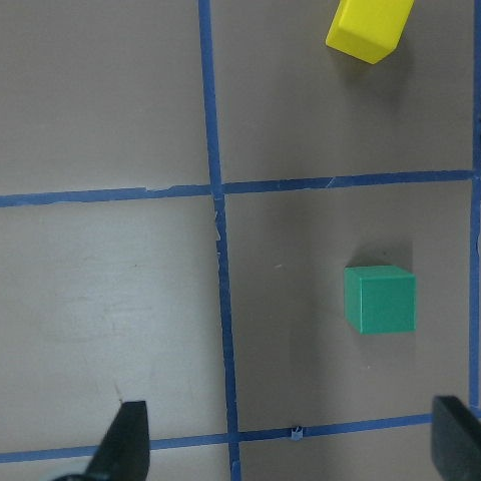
to reach the green cube do the jaws go right?
A: Yes B: No
Answer: A
Along the direction of approach, how far does the green cube lie ahead of the tips?
A: 4 inches B: 9 inches C: 14 inches D: 6 inches
Answer: B
